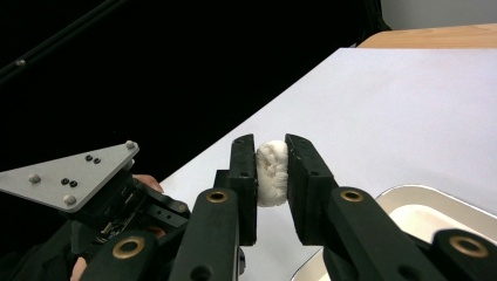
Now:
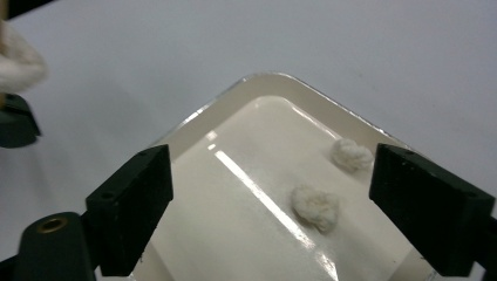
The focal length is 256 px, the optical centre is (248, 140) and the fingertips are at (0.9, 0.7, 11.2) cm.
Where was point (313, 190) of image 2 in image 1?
out of view
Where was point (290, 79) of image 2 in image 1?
[430, 190]
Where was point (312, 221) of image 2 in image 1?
out of view
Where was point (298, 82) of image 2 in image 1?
[440, 193]
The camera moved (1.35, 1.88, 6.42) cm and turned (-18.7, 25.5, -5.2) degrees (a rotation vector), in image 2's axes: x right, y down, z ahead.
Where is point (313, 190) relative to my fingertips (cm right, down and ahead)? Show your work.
In image 1: out of view, so can't triangulate
Estimated depth ≈ 14.0 cm
Right of the camera = (x − centre x) × depth ÷ focal length = (313 − 248) × 14.0 ÷ 256 = 3.6 cm
Down from the camera = (y − centre y) × depth ÷ focal length = (190 − 140) × 14.0 ÷ 256 = 2.7 cm
From the fingertips = (right, down, depth) − fingertips = (3.6, 2.7, 14.0) − (0.9, 0.7, 11.2) = (2.7, 2.0, 2.8) cm
Between the fingers? no
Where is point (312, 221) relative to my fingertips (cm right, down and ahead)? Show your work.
In image 1: out of view, so can't triangulate
Estimated depth ≈ 13.2 cm
Right of the camera = (x − centre x) × depth ÷ focal length = (312 − 248) × 13.2 ÷ 256 = 3.3 cm
Down from the camera = (y − centre y) × depth ÷ focal length = (221 − 140) × 13.2 ÷ 256 = 4.2 cm
From the fingertips = (right, down, depth) − fingertips = (3.3, 4.2, 13.2) − (0.9, 0.7, 11.2) = (2.4, 3.5, 2.0) cm
Between the fingers? no
